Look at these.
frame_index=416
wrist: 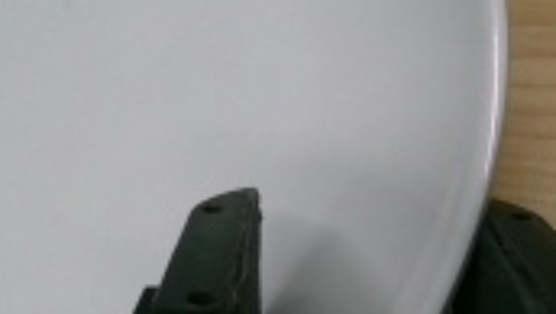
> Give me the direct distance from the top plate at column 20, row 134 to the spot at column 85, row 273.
0.051 m.
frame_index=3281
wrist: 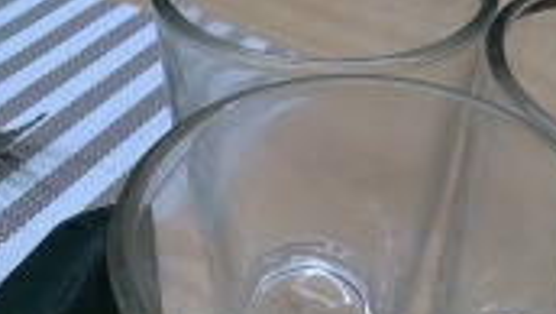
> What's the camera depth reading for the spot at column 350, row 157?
0.116 m.
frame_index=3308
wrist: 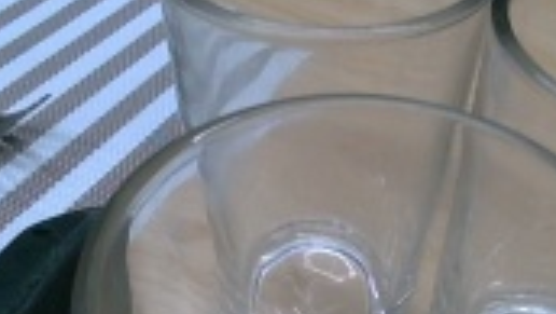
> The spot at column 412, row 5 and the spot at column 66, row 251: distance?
0.096 m.
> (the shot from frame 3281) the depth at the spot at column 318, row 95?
0.108 m.
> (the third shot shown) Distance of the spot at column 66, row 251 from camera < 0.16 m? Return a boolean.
True
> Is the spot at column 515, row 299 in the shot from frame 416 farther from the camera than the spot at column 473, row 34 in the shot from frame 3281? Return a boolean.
False
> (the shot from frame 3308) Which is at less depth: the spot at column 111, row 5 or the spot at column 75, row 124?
The spot at column 75, row 124.
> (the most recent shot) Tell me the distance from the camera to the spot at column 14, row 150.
0.258 m.
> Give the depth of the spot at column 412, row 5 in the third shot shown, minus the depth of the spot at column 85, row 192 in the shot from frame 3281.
-0.095 m.
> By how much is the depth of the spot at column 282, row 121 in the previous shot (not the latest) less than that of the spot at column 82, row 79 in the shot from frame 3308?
0.182 m.
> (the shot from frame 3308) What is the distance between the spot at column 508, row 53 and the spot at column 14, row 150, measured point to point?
0.200 m.
